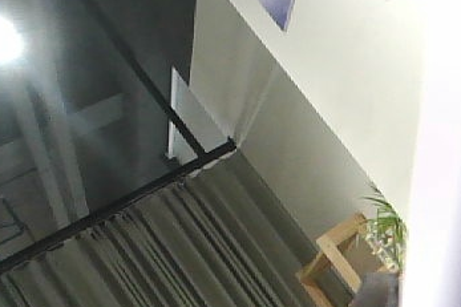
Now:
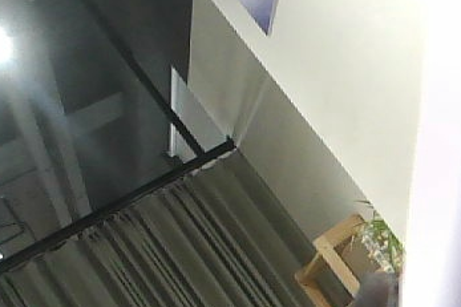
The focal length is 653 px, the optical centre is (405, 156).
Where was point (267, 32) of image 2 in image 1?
[283, 29]
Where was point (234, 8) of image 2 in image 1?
[250, 5]
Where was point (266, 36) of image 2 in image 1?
[282, 33]
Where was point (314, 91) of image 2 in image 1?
[328, 85]
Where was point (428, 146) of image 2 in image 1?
moved
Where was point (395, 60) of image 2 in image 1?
[413, 53]
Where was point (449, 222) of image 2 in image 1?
moved
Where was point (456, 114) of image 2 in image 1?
moved
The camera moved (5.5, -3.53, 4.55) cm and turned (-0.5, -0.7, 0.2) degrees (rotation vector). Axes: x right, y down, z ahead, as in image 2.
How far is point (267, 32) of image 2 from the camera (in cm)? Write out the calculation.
Same point in image 1: (283, 29)
Lens distortion: small
With the camera's turn undone = (283, 29) rotated by (0.5, 0.7, -0.2) degrees = (291, 24)
Parallax in x = 291 - 267 = 24 px
Pixels from centre = 291 - 405 = -114 px
Depth = (focal length * move right - pixels from centre * move ahead) / parallax = (653 * 5.5 - (-114) * 4.55) / 24 = (3591.5 - (-518.7)) / 24 = 4110.2 / 24 = 171.3 cm
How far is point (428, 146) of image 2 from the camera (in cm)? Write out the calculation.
Same point in image 1: it moved, so can't triangulate
Estimated depth ~ 8.6 cm
